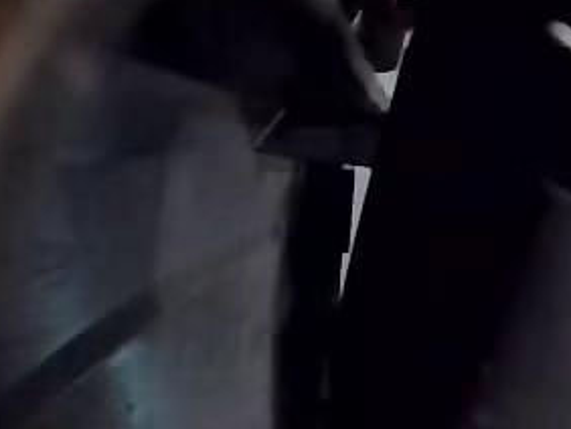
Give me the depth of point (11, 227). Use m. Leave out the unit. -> 0.070
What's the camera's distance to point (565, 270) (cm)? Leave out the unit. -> 4.3
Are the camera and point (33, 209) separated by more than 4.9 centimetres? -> yes
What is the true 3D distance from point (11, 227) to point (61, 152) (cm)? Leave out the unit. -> 2.5
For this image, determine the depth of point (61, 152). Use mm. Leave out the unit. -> 49
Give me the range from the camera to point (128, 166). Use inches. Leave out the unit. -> 2.1
